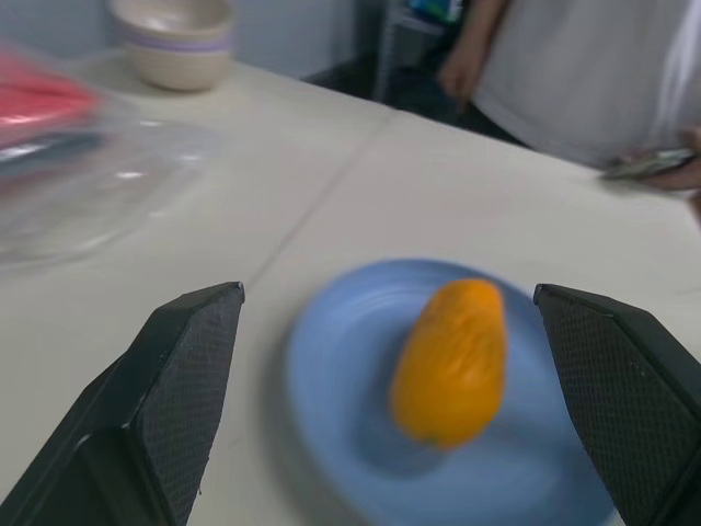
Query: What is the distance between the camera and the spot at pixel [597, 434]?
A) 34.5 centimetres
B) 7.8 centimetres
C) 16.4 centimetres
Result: B)
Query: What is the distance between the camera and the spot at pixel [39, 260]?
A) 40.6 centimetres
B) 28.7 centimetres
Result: B)
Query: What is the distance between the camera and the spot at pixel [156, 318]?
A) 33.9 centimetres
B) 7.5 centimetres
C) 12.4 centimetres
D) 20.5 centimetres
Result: B)
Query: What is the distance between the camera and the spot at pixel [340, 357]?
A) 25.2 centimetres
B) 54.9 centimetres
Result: A)
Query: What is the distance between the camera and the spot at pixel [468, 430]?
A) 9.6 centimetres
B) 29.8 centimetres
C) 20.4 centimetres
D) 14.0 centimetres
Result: C)
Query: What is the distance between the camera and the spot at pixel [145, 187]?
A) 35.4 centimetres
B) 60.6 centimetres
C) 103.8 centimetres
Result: A)
